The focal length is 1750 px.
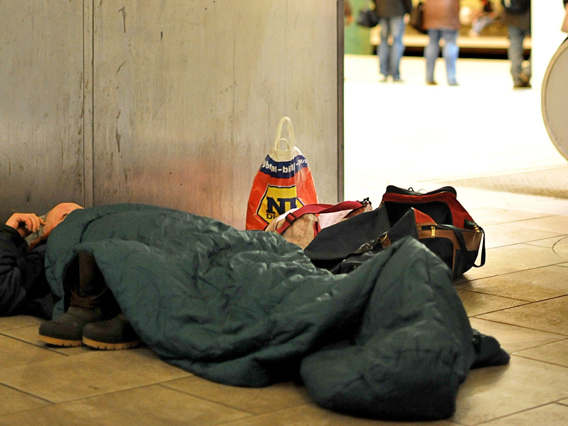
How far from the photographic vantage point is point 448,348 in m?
4.00

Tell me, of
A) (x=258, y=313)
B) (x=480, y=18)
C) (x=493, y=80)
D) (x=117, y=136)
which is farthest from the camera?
(x=480, y=18)

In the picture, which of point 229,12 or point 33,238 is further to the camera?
point 229,12

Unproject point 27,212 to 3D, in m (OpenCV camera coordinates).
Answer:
(-1.06, 0.00, 7.21)

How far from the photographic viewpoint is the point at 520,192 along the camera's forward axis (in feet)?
37.8

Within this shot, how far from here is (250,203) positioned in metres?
8.13

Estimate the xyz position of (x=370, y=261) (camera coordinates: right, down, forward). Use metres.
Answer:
(0.23, 0.13, 4.61)

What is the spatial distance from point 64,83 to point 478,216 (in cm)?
329

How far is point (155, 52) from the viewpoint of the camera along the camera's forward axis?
7852 mm

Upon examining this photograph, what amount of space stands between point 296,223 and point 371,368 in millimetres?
3317

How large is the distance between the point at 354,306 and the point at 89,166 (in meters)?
3.26

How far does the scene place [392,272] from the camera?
4.45 metres

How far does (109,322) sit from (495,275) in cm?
237

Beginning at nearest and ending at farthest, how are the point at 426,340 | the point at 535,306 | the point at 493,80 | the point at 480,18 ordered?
the point at 426,340 → the point at 535,306 → the point at 493,80 → the point at 480,18

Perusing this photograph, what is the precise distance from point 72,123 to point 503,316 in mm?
2351

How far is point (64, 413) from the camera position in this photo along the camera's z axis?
13.4 ft

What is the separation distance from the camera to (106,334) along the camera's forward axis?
16.6 feet

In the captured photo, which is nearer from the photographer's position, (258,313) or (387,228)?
(258,313)

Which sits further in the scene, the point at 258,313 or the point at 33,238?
the point at 33,238

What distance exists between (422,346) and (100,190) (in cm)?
386

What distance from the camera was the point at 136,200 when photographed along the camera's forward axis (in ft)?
25.9

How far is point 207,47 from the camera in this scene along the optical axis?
27.0 feet

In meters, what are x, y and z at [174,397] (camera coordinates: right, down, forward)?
(-0.27, 0.45, 4.32)
